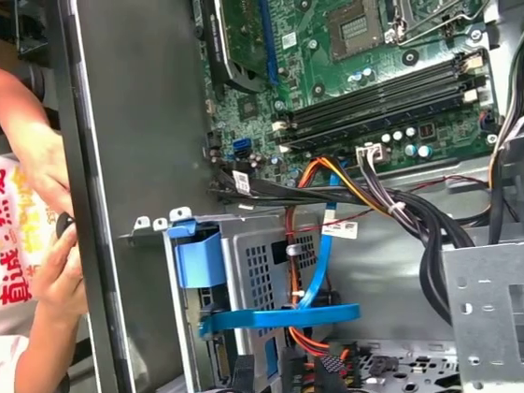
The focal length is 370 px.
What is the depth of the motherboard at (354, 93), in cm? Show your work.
Physical span ~ 25.2 cm
Edges: (206, 93), (492, 93)
Apparent span = 492 - 206 = 286 px
Depth = focal length * physical span / apparent span = 370 * 25.2 / 286 = 32.6 cm
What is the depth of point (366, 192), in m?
0.252
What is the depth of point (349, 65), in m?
0.299
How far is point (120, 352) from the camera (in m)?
0.243
